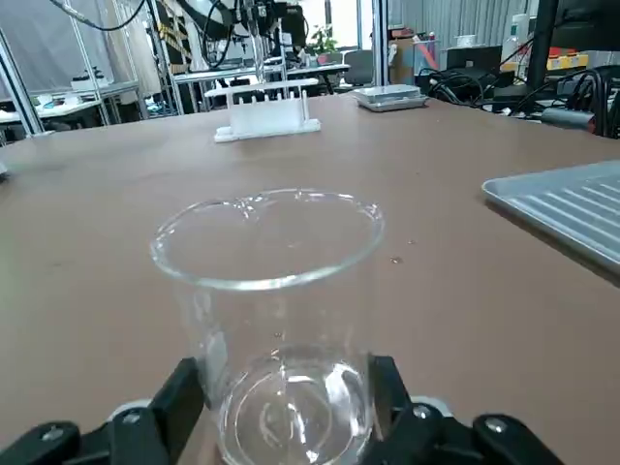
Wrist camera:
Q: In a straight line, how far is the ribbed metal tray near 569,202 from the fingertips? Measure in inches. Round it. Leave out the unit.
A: 12
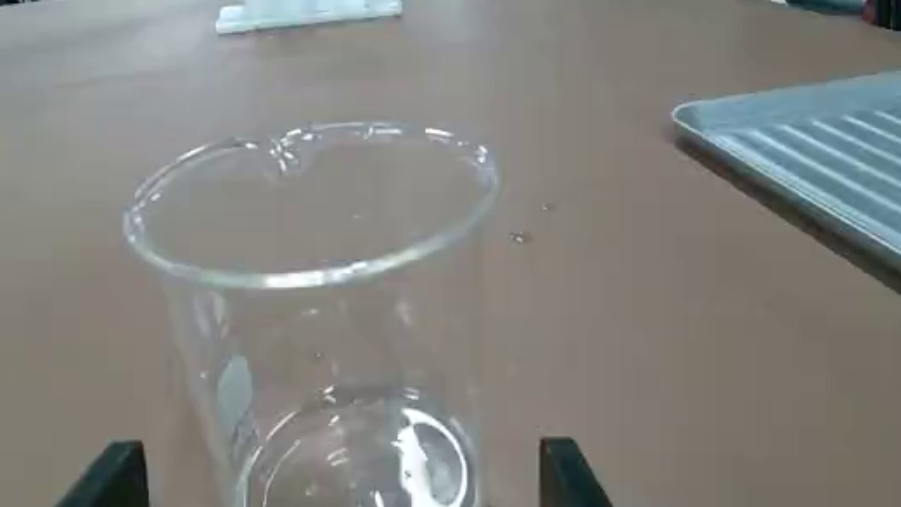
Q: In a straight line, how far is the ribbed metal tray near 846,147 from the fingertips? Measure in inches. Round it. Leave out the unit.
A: 13
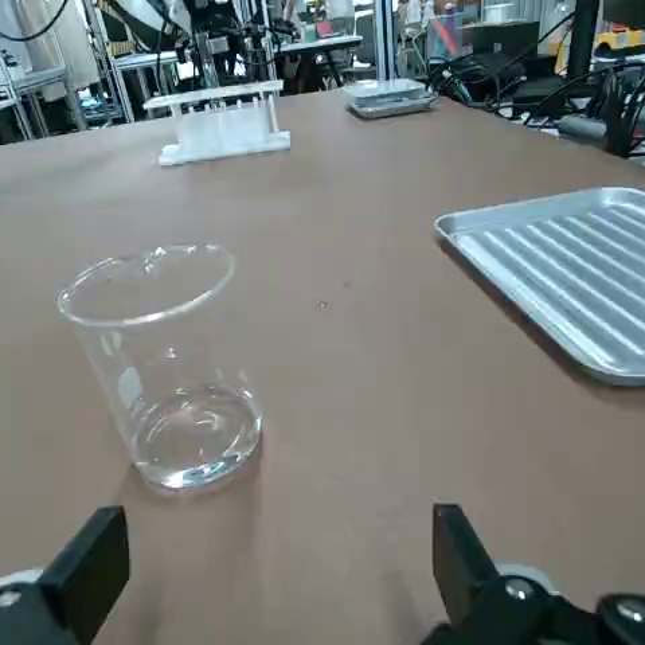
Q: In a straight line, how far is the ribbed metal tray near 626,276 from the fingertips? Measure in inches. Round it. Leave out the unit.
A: 13
